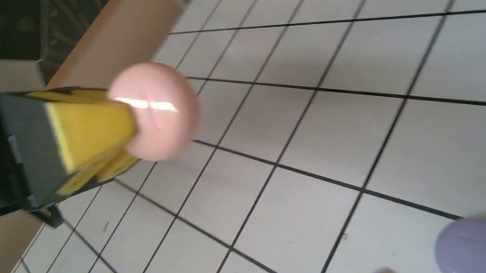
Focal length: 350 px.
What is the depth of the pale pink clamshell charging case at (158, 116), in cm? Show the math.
Physical size ≈ 4.7 cm
Edges: (140, 64), (173, 156)
Apparent size = √((173 - 140)² + (156 - 64)²) = 98 px
Depth = focal length · physical size / apparent size = 350 · 4.7 / 98 = 16.8 cm
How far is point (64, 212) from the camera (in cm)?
60.1
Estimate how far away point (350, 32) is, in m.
0.408
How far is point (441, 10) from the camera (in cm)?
34.8
